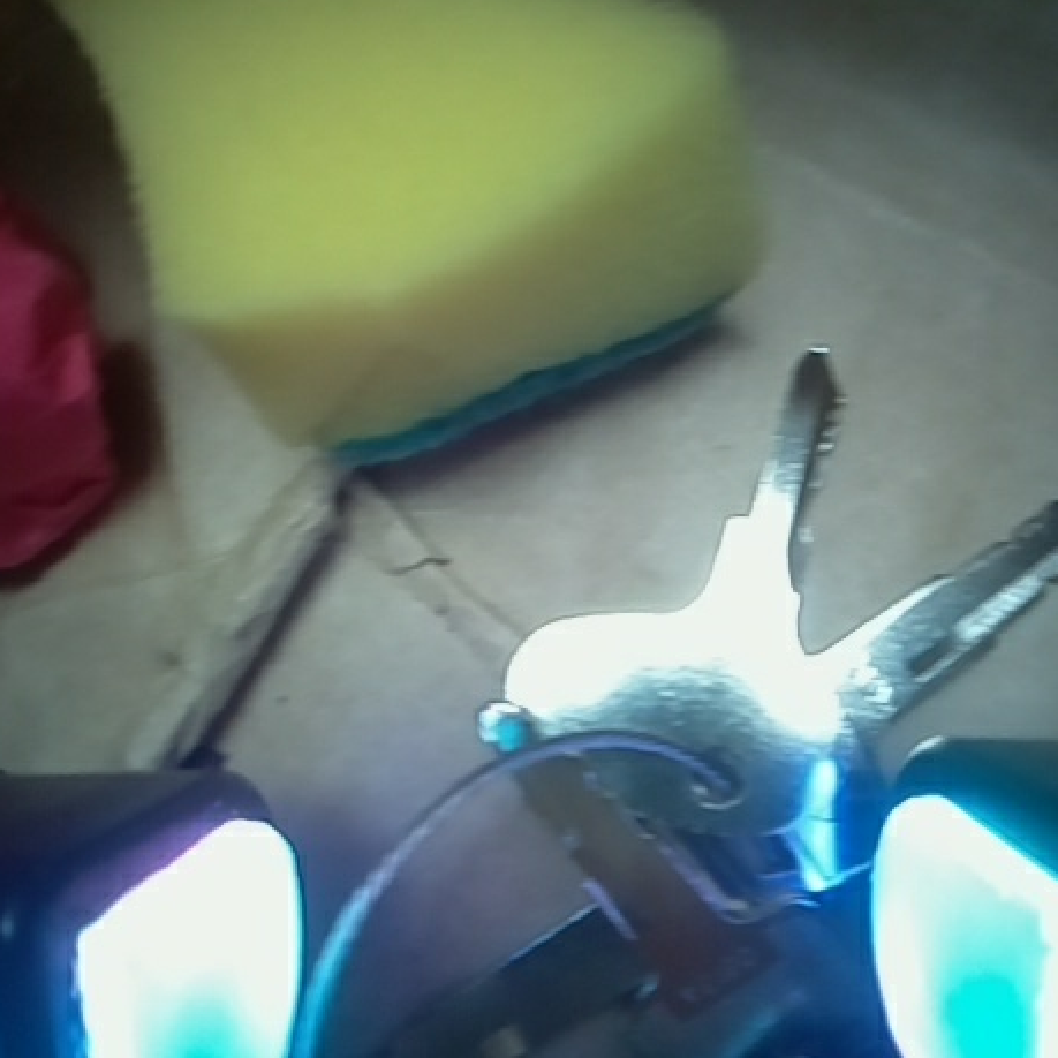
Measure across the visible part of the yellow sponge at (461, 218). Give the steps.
Real size ≈ 5.0 cm
Edge pixels: (141, 218), (759, 218)
Size in the image = 759 − 141 = 618 px
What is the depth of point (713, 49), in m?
0.05
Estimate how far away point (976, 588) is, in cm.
7.6
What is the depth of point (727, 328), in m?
0.08
